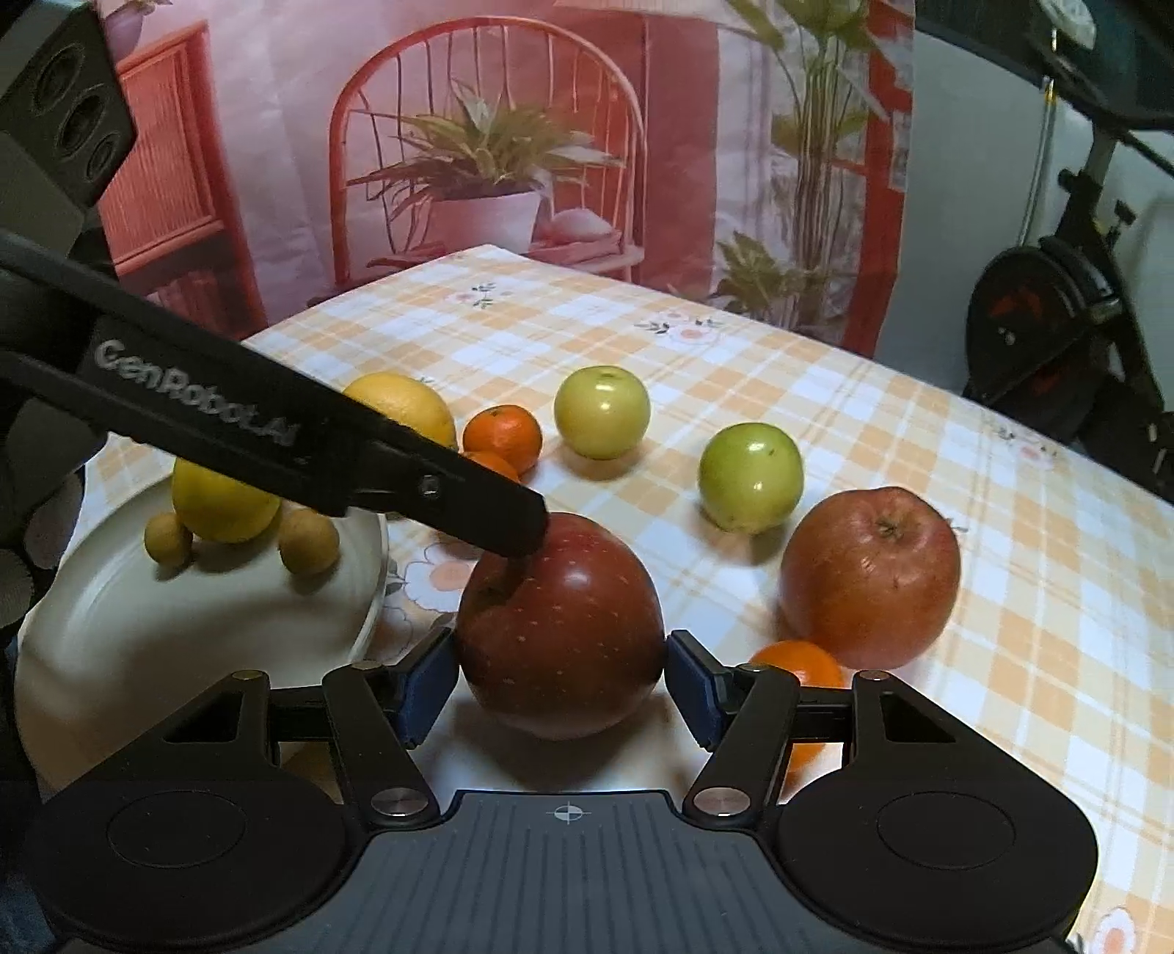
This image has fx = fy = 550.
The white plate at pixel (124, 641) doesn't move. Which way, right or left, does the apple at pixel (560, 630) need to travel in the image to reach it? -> left
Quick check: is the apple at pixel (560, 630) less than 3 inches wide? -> Yes.
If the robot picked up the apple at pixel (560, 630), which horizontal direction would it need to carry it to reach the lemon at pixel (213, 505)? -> left
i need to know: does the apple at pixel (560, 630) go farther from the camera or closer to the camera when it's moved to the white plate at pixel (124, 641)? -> farther
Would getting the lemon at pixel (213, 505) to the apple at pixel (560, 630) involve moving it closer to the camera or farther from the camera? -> closer
